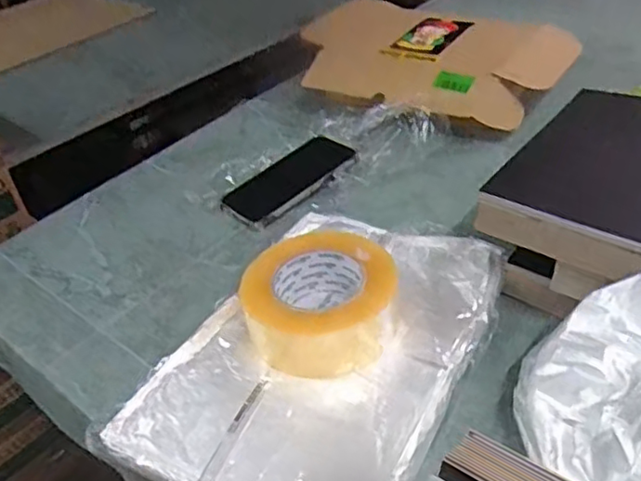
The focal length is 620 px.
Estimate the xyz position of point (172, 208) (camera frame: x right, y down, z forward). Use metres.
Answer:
(-0.181, -0.039, 0.758)

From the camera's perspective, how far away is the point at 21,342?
0.61m

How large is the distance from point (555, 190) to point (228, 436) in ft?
1.29

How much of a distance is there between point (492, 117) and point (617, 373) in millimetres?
426

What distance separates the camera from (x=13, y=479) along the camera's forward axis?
1.36 metres

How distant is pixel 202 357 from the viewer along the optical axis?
1.759 feet

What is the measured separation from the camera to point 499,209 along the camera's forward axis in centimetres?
52.2

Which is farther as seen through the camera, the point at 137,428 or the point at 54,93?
the point at 54,93

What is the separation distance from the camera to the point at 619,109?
612 millimetres

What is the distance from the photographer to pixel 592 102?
61.4cm

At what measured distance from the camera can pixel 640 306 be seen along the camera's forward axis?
44.6cm

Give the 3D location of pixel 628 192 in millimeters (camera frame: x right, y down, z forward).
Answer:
(303, -47, 611)

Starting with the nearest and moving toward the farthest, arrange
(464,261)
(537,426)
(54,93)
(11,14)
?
(537,426), (464,261), (54,93), (11,14)

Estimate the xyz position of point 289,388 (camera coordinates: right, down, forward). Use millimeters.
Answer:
(-25, 120, 500)

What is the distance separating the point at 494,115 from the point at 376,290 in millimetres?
368

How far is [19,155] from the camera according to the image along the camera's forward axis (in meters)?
1.19

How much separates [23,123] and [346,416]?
102.8 centimetres

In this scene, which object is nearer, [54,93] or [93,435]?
[93,435]

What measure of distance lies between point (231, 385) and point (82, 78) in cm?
117.1

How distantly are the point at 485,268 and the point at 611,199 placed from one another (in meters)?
0.16

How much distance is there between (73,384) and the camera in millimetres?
573

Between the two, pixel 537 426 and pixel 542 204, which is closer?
pixel 537 426

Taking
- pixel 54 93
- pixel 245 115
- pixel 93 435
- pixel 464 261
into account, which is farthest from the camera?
pixel 54 93
